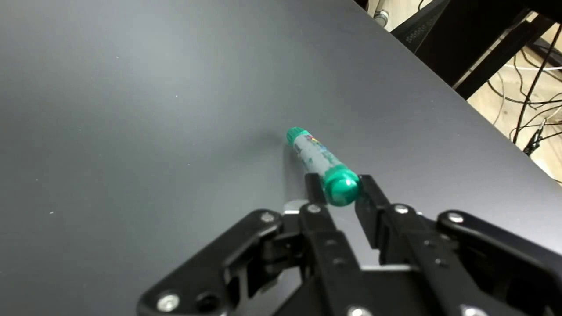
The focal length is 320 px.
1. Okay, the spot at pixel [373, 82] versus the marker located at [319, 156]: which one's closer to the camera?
the marker located at [319, 156]
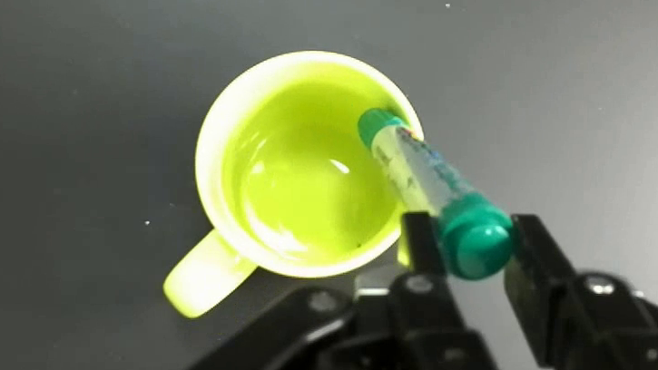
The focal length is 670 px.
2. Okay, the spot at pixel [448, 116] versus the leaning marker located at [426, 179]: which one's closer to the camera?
the leaning marker located at [426, 179]
